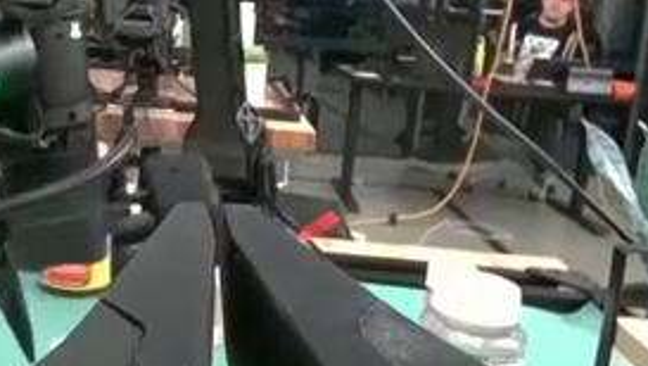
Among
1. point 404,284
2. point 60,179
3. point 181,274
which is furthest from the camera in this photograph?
point 404,284

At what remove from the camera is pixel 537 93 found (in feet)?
13.685

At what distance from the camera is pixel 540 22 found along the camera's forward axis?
437.5 centimetres

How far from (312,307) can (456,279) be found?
1.508ft

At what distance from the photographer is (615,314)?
0.387 meters

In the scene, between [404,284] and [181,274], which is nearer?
[181,274]

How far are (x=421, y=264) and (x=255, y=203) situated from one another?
19.6 cm

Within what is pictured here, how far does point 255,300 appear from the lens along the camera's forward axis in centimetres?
8.6

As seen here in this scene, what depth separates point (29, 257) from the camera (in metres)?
0.382

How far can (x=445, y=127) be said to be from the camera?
14.959 ft

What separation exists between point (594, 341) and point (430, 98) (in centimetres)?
381.3

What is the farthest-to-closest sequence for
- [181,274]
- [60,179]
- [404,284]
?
[404,284] > [60,179] > [181,274]

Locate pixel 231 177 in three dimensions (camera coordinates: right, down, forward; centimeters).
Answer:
(-9.0, -0.6, 74.7)

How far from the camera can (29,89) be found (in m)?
0.363

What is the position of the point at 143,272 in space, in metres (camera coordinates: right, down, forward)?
(-0.019, 0.010, 0.082)

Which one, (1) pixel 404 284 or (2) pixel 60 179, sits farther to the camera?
(1) pixel 404 284

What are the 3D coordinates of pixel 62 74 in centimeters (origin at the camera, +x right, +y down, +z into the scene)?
(-13.4, -5.5, 38.1)

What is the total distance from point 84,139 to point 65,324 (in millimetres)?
285

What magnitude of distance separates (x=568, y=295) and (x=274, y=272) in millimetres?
810

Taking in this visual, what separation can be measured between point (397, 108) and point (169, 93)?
2.645 metres

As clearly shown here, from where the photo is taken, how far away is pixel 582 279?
34.77 inches

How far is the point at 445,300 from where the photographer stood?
19.92 inches
